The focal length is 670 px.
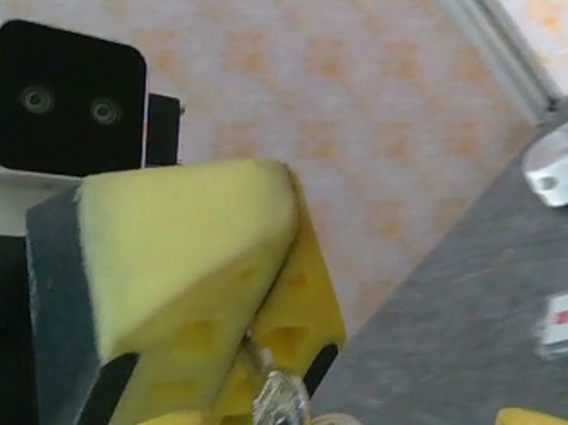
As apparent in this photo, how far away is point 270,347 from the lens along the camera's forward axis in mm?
126

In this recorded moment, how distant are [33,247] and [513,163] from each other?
665mm

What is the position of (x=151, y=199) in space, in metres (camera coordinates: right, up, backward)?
(-0.022, 0.002, -0.118)

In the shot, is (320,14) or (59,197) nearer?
(59,197)

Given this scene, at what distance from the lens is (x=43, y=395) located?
0.131 meters

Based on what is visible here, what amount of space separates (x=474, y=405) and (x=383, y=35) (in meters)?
0.454

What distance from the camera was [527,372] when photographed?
46.4 centimetres

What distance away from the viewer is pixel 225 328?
11.8cm

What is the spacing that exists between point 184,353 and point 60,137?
3.61 inches

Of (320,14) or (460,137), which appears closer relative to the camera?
(320,14)

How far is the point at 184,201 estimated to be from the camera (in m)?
0.117

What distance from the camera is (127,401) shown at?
118 mm

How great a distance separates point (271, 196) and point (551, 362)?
0.405m

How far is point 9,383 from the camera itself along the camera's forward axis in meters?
0.154

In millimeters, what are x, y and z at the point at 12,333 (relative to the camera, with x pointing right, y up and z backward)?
(-61, -27, -159)

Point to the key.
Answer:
[282,424]

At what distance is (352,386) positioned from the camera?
618 mm

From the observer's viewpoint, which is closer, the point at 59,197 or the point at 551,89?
the point at 59,197
